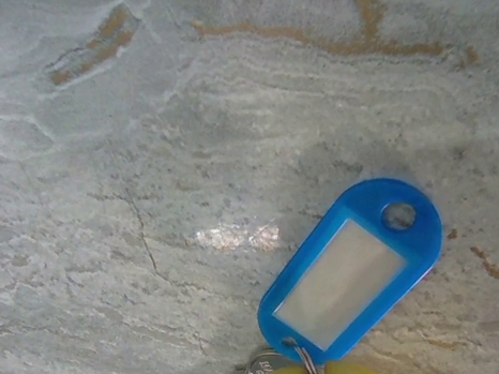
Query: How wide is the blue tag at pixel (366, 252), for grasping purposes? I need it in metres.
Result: 0.022 metres.
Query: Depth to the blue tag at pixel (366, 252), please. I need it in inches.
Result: 3.2 inches.
